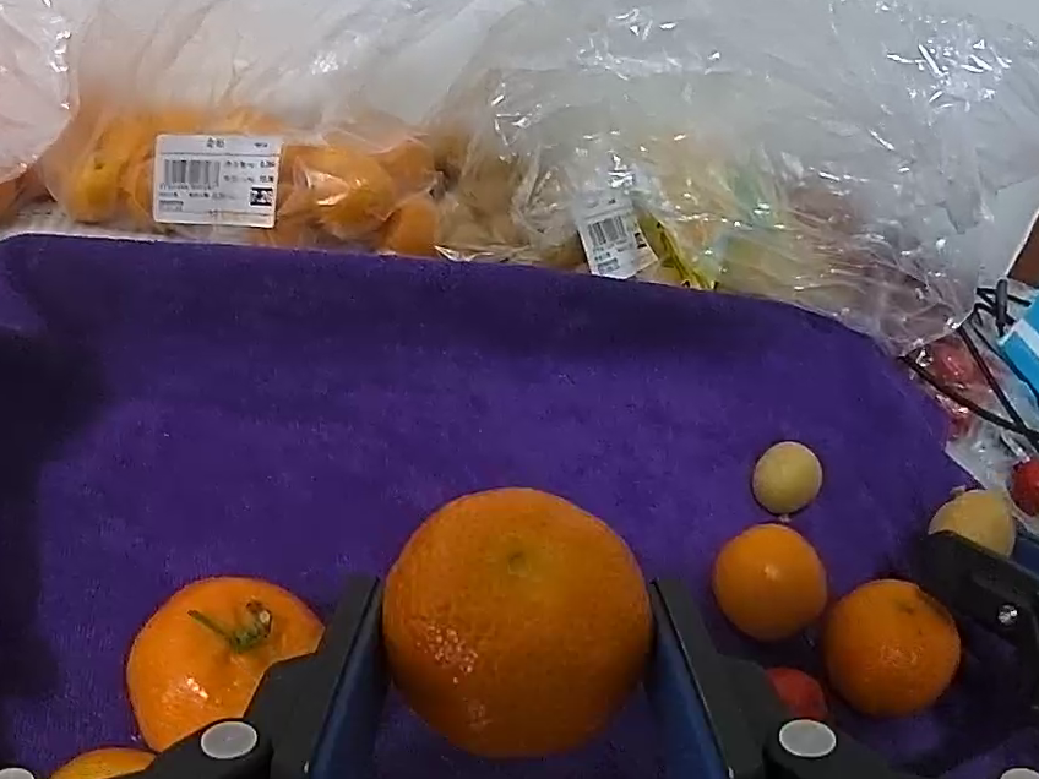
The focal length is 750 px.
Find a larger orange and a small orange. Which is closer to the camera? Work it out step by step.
Larger orange: at (516, 603), depth ≈ 9.8 cm
Small orange: at (891, 647), depth ≈ 18.1 cm
Comparison: 9.8 < 18.1
Closer to the camera: larger orange
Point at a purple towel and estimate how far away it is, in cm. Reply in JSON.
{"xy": [121, 420], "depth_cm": 20.3}
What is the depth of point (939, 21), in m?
0.17
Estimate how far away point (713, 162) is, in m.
0.27
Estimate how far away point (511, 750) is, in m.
0.10
